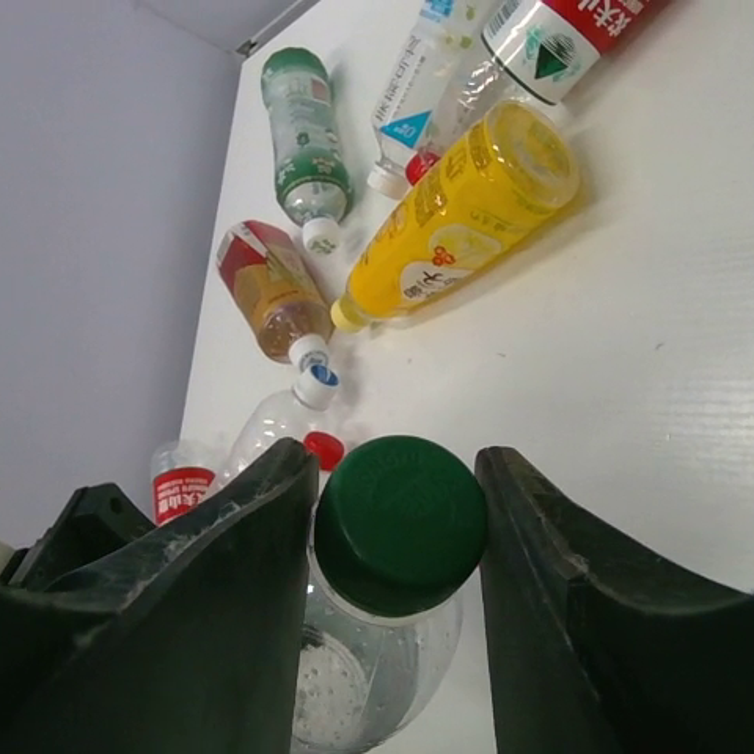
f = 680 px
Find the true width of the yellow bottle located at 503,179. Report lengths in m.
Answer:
Roughly 0.062 meters.
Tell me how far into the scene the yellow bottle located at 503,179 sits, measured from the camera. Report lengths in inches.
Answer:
Depth: 14.3 inches.
